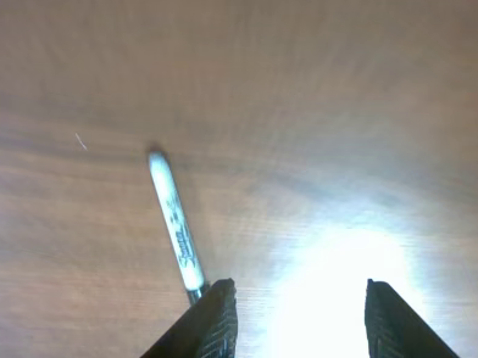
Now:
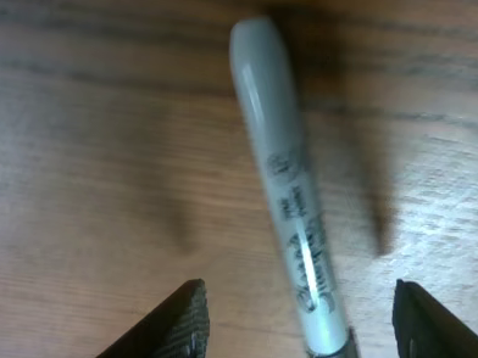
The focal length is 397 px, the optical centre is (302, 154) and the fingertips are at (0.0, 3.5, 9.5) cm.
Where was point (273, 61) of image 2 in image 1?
[164, 168]
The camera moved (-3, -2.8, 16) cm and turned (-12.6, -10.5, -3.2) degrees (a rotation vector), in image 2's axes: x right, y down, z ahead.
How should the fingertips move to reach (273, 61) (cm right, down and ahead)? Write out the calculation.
Match in image 1: (164, 168)
Lens distortion: small
Without the rotation = (164, 168) rotated by (12.6, 10.5, 3.2) degrees = (242, 75)
Disparity in x = 242 - 273 = -31 px
Pixels from centre = 242 - 302 = -60 px
Depth = (focal length * move right - pixels from centre * move ahead) / disparity = (397 * (-3) - (-60) * 16) / (-31) = (-1191 - (-960)) / (-31) = -231 / (-31) = 7.5 cm
Right of the camera = (x - centre x) * depth / focal length = (273 - 302) * 7.5 / 397 = -0.5 cm
Down from the camera = (y - centre y) * depth / focal length = (61 - 154) * 7.5 / 397 = -1.8 cm
Offset = (right, down, depth) - fingertips = (-0.5, -1.8, 7.5) - (0.0, 3.5, 9.5) = (-0.5, -5.3, -2.0) cm
Is that point where the fingertips would close? no
